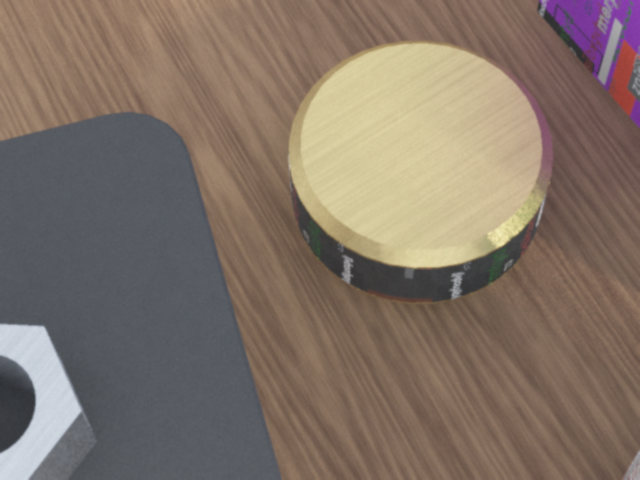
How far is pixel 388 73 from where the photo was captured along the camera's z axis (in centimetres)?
44.2

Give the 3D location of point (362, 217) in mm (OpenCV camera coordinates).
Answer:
(13, -7, 417)

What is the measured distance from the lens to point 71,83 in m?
0.484

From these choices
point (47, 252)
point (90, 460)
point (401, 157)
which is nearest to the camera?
point (90, 460)

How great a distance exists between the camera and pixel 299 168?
1.402 ft

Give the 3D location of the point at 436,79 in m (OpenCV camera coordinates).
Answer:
(0.038, -0.053, 0.440)

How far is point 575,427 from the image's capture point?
421mm

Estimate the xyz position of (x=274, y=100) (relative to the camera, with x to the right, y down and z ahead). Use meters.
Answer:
(-0.016, -0.050, 0.479)

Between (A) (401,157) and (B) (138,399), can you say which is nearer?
(B) (138,399)

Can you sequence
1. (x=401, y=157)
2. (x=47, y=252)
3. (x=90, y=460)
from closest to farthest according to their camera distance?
1. (x=90, y=460)
2. (x=47, y=252)
3. (x=401, y=157)

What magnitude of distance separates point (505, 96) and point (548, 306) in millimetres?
70

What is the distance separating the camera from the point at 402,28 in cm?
49.3

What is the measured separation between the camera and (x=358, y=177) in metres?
0.424

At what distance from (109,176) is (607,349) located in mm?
181

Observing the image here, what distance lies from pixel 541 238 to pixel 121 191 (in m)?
0.169

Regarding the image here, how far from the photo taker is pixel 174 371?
0.315m

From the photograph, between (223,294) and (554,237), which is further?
(554,237)

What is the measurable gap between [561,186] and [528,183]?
43mm

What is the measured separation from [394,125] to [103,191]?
0.411 ft

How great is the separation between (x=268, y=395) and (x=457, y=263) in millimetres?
74

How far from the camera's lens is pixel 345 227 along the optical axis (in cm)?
41.6

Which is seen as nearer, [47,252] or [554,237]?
[47,252]

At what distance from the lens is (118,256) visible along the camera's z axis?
329 millimetres
